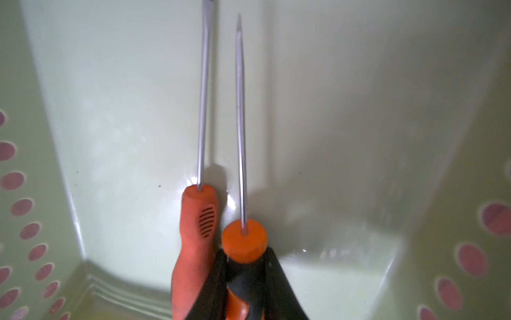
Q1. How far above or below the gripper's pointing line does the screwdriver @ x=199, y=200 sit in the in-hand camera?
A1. The vertical component of the screwdriver @ x=199, y=200's offset from the gripper axis, in the wrist image, is 33 mm up.

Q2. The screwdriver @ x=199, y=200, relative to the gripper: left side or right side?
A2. To grasp the screwdriver @ x=199, y=200, the jaws have to slide left.

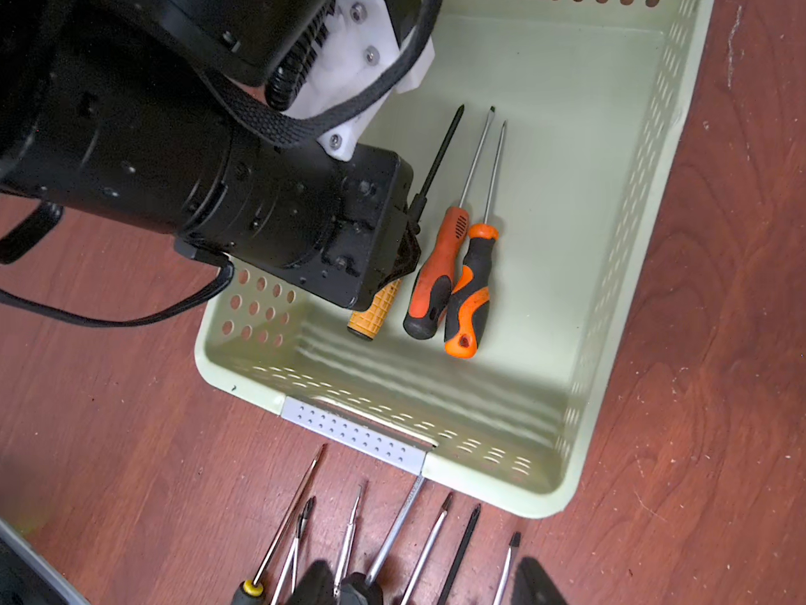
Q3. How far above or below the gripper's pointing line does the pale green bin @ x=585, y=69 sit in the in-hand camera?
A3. The vertical component of the pale green bin @ x=585, y=69's offset from the gripper axis, in the wrist image, is 108 mm up.

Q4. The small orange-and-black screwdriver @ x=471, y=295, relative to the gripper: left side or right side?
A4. To grasp the small orange-and-black screwdriver @ x=471, y=295, the jaws have to slide right.

